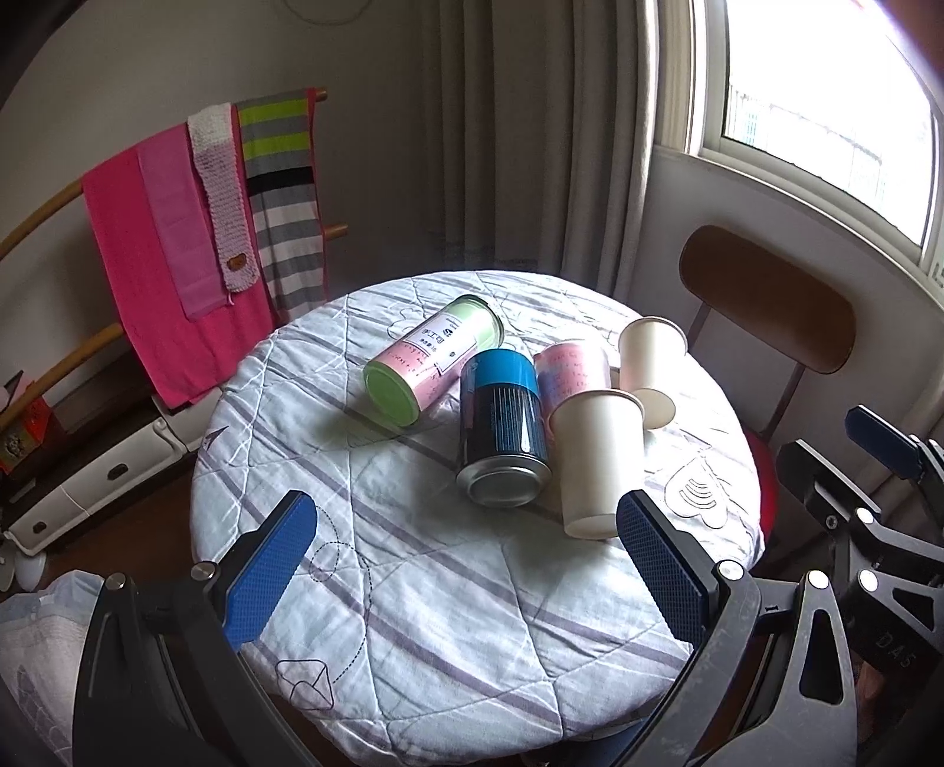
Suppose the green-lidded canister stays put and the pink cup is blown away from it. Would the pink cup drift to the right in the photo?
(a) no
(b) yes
b
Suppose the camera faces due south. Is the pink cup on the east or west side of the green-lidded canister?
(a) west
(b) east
a
